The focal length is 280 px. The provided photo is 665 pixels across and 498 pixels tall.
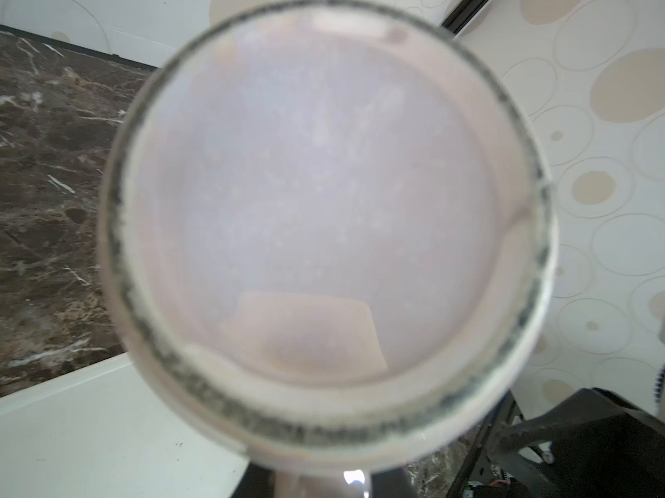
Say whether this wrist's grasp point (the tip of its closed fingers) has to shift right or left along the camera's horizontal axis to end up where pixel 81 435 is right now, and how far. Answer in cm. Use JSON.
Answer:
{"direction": "left", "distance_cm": 19.3}

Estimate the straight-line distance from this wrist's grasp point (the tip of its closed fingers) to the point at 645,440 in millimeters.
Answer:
185

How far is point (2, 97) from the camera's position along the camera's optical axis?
0.27 m

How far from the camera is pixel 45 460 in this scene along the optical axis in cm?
19.4

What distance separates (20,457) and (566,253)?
0.80 m

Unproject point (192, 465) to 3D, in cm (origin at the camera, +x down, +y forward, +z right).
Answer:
(18.3, 24.6, -12.7)

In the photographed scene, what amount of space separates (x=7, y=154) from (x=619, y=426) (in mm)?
516

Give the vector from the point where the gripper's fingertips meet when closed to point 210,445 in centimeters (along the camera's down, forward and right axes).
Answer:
(12.5, 16.6, -11.3)

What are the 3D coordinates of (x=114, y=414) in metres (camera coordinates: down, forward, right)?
(0.131, 0.227, -0.184)

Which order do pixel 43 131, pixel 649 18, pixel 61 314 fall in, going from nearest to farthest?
pixel 61 314 → pixel 43 131 → pixel 649 18

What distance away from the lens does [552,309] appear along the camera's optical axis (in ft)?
1.96

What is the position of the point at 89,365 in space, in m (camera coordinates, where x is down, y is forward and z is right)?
(0.092, 0.227, -0.206)

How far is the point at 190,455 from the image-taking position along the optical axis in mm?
248

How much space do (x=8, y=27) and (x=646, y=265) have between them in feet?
3.24

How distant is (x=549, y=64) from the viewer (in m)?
0.55

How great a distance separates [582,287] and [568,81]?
1.206 feet

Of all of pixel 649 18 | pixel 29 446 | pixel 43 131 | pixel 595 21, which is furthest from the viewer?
pixel 595 21

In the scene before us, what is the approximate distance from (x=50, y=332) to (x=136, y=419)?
10.0cm

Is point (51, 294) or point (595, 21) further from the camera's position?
point (595, 21)

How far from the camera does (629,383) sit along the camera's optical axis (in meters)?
0.54

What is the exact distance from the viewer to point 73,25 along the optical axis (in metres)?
0.36

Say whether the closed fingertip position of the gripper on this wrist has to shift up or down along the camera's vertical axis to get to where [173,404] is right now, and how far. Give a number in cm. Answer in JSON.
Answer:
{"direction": "up", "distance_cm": 2.4}

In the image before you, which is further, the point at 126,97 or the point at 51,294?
the point at 126,97

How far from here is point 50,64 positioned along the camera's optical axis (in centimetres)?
31.8

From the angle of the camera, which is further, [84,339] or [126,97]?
[126,97]

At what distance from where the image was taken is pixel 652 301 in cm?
50.3

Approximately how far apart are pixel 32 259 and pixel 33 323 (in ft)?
0.18
